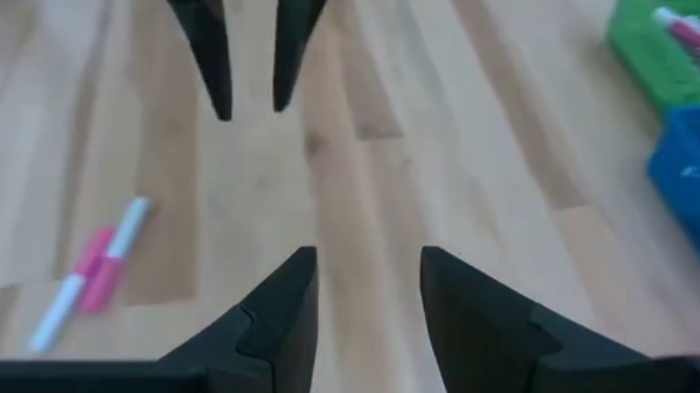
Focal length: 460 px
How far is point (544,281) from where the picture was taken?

Approx. 32.1 cm

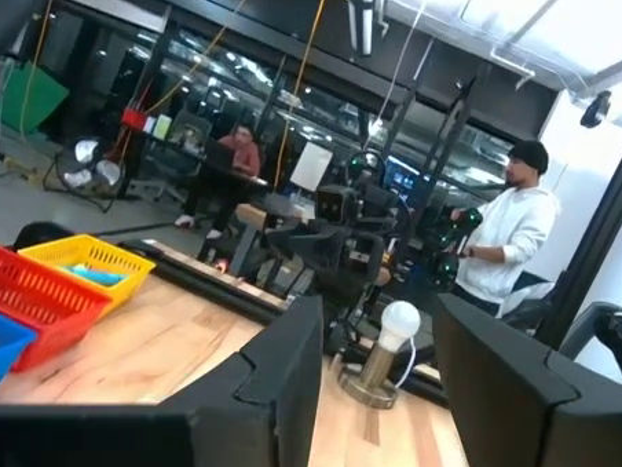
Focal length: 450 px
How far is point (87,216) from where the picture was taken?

Approx. 375.2 cm

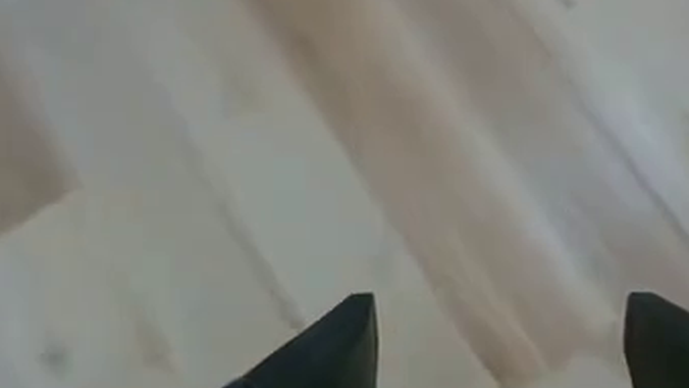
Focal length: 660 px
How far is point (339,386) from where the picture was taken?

Approx. 8.0 cm

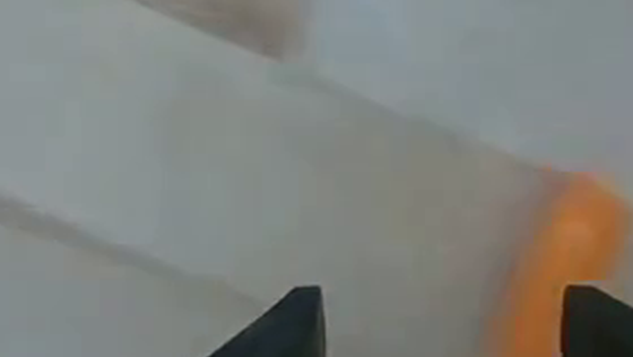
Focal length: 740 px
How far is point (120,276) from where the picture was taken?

Approx. 14.7 cm

